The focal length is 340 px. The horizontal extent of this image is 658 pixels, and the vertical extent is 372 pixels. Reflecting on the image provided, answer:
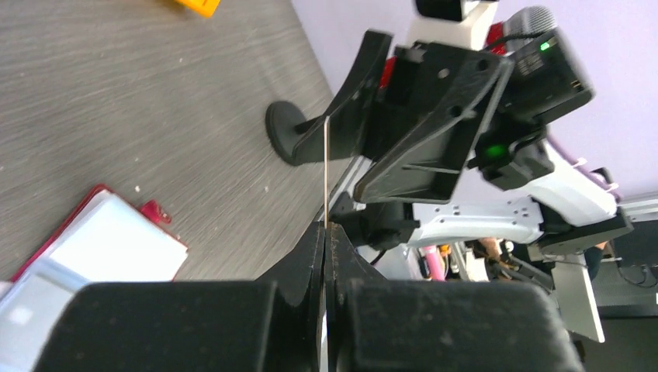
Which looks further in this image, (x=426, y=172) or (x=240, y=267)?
(x=240, y=267)

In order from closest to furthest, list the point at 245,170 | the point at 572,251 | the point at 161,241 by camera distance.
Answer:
1. the point at 161,241
2. the point at 245,170
3. the point at 572,251

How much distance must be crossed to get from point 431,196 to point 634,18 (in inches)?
24.04

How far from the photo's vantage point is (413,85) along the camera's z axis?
0.251 m

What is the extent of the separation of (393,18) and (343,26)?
10.5 cm

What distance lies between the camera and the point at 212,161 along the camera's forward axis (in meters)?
0.402

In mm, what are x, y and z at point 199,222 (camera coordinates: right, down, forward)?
(-141, 38, 366)

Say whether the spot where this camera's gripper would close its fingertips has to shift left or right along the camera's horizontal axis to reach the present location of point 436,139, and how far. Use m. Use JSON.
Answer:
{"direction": "right", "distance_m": 0.072}

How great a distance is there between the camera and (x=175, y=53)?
0.393 meters

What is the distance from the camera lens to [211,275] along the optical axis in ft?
1.201

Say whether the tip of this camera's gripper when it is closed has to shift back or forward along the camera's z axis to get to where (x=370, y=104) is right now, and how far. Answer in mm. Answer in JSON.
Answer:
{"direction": "forward", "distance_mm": 113}

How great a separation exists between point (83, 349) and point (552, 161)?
42.0cm

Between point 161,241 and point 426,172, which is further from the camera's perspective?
point 161,241

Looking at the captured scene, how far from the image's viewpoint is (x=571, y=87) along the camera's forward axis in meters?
0.250

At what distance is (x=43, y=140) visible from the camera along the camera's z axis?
0.851 feet

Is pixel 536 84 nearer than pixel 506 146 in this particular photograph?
Yes

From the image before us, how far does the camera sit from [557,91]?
0.255m

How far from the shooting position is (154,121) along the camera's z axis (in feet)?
1.143

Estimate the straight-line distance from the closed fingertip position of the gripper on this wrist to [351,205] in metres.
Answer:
0.508

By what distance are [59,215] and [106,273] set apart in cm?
5.8

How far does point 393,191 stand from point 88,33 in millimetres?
319

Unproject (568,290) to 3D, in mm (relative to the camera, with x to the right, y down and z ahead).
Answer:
(637, 275, 883)

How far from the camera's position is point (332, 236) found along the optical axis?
0.122m

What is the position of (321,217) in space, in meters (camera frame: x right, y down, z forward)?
(-0.013, 0.052, 0.580)

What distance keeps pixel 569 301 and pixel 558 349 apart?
108.6 cm

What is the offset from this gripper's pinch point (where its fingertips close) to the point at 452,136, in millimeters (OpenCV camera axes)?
(86, -52, 74)

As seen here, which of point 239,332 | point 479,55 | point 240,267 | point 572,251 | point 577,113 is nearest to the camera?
point 239,332
